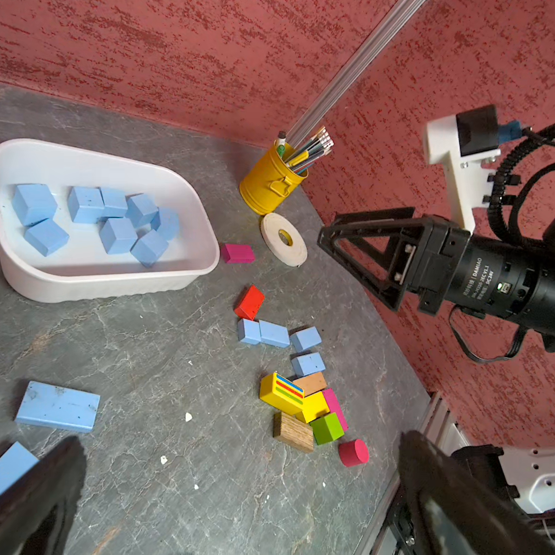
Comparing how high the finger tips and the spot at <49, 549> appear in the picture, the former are higher.
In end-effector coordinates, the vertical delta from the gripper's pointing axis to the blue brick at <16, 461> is 143 mm down.
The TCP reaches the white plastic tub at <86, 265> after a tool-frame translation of 180 mm to the left, 77 mm down and 270 mm forward.
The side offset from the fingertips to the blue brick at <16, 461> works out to 171 mm to the left.
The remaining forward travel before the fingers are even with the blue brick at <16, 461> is 92 mm.
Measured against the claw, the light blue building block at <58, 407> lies left.
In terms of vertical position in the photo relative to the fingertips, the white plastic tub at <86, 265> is further up.
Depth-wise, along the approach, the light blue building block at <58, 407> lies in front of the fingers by 132 mm.
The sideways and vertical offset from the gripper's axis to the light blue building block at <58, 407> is 158 mm to the left and 136 mm down.
